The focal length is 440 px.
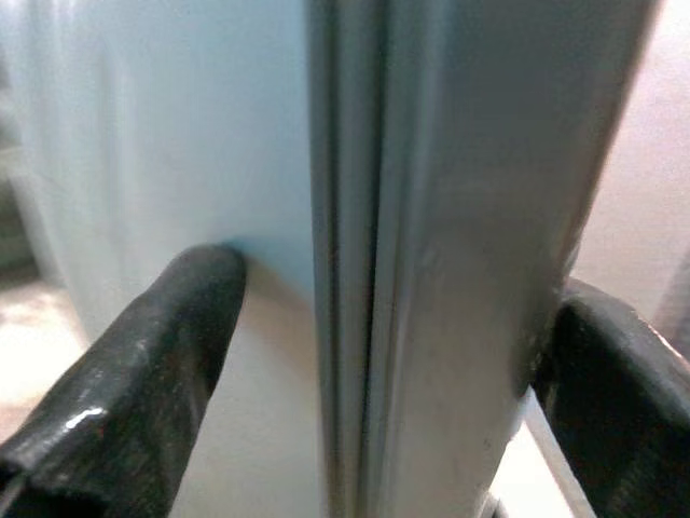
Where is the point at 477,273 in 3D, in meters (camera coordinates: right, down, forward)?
(0.021, 0.003, 0.067)

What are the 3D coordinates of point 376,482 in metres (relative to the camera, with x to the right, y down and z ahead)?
(0.007, 0.050, 0.095)

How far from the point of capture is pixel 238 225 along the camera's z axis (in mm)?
92

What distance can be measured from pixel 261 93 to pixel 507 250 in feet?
0.157

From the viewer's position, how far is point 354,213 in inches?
2.66

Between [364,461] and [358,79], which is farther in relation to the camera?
[364,461]

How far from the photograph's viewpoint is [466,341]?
0.074 metres

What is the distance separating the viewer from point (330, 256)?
7.3cm

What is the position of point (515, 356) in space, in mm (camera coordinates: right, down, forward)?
(32, 19, 81)

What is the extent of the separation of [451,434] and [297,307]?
41 millimetres

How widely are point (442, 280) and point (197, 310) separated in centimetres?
4.0

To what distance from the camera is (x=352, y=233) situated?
0.069 meters

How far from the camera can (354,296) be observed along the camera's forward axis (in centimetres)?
7.4

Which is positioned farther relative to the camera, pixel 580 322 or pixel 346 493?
pixel 346 493

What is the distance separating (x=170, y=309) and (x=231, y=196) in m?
0.031

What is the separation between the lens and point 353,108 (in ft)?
0.202

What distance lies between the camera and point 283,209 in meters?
0.080

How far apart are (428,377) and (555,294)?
0.027m

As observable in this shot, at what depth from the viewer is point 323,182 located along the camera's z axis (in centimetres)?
6.9

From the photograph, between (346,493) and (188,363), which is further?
(346,493)
